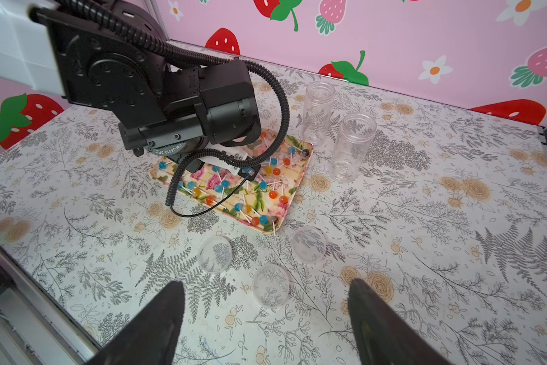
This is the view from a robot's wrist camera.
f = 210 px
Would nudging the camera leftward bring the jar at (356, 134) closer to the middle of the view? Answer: no
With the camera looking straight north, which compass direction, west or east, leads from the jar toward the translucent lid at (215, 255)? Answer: west
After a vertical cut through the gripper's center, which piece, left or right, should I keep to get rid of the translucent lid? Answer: right
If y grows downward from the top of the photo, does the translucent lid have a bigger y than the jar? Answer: yes
